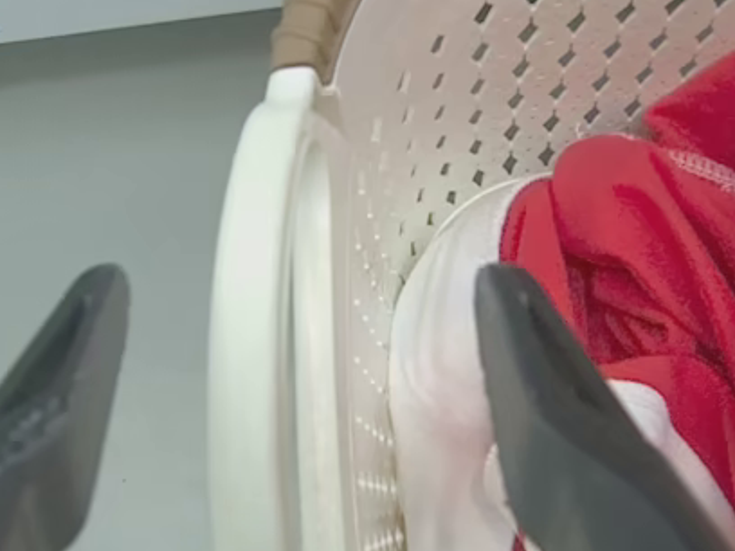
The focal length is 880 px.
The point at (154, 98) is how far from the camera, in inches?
11.5 inches
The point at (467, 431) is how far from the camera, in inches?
8.0 inches
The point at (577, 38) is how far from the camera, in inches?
8.6 inches
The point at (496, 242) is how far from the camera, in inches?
8.8 inches
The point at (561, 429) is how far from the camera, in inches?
3.0 inches
